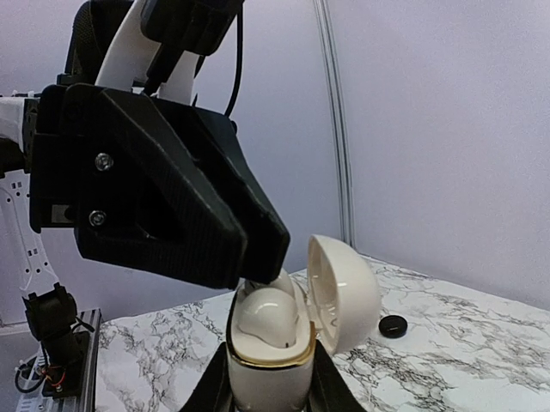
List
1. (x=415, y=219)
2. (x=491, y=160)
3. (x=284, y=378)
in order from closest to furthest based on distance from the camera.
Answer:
(x=284, y=378)
(x=491, y=160)
(x=415, y=219)

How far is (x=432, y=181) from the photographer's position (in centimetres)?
59.8

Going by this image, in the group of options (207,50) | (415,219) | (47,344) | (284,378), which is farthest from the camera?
(415,219)

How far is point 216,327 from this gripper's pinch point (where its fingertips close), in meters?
0.476

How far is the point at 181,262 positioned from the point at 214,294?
2.267 ft

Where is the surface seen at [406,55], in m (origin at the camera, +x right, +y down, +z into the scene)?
(0.326, -0.350, 0.585)

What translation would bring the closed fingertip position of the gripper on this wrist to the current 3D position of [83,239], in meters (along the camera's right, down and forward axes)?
(-0.071, -0.038, 0.004)

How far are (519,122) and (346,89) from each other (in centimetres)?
50.9

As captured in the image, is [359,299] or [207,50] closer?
[359,299]

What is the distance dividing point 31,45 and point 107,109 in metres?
0.711

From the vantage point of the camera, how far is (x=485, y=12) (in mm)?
378

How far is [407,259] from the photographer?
0.695 m

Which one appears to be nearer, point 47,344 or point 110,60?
point 110,60

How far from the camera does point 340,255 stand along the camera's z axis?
8.8cm

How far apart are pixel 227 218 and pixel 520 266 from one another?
61.4 cm

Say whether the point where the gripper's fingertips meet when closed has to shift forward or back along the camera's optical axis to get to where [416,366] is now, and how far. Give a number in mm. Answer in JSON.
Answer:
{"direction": "forward", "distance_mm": 244}

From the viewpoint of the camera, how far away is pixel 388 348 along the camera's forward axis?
39.3cm

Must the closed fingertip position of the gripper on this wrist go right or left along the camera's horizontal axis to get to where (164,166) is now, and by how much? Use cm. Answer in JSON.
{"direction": "left", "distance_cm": 2.9}

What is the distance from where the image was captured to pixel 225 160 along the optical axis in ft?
0.324

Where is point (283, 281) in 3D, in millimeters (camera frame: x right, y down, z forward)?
(5, 23, 84)

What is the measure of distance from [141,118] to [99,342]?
1.855 ft

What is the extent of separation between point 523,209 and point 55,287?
813 millimetres

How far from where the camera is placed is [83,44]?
0.147m

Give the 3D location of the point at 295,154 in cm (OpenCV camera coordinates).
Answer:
(7.7, -13.6, 81.2)

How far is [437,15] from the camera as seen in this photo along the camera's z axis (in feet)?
1.562

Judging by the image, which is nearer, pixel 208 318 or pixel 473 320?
pixel 473 320

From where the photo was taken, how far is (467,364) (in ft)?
1.009
